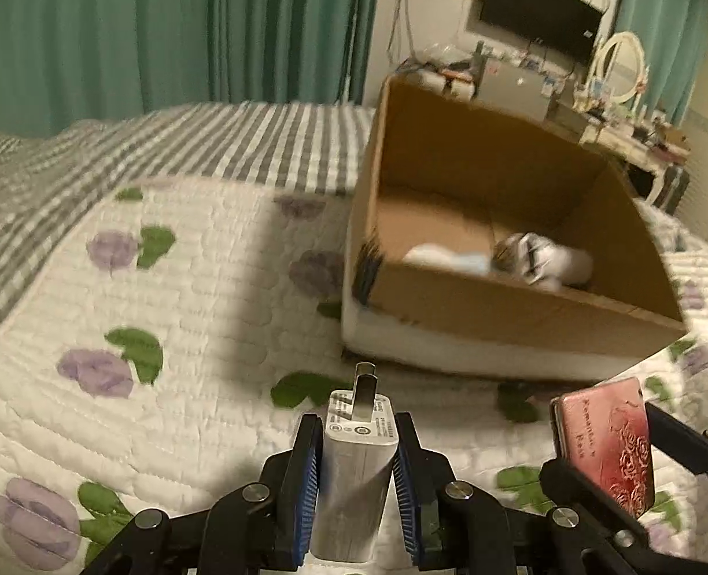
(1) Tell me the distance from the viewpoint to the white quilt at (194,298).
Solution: The white quilt at (194,298) sits about 22.0 cm away.
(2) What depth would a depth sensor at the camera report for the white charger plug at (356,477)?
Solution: It's roughly 9.4 cm from the lens.
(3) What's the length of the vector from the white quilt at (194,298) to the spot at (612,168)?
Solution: Approximately 36.2 cm.
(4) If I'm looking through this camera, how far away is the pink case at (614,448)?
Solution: Its depth is about 10.8 cm.
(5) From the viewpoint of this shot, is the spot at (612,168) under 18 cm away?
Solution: No.
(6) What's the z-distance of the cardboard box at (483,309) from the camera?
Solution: Maybe 15.2 cm.
